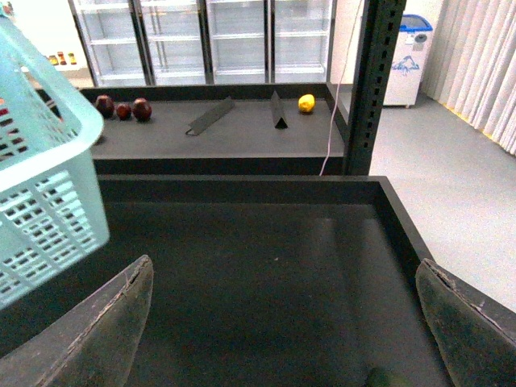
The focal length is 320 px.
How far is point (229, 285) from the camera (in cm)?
60.1
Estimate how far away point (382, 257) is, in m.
0.653
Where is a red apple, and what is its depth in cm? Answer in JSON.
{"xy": [142, 110], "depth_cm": 128.7}
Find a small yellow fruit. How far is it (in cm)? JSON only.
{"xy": [307, 101], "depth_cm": 132.8}
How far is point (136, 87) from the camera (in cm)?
147.7
